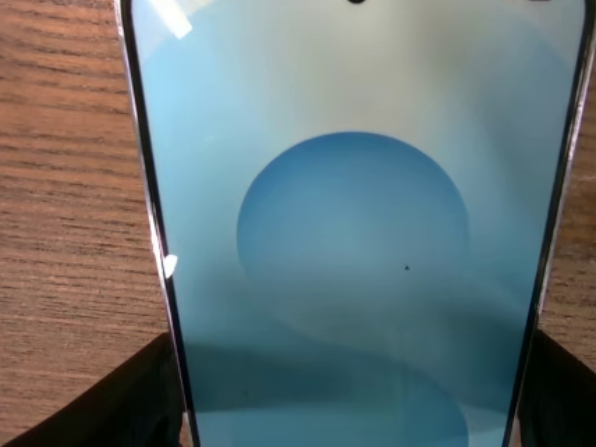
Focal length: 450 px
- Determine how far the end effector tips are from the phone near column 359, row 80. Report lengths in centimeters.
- 5.8 centimeters
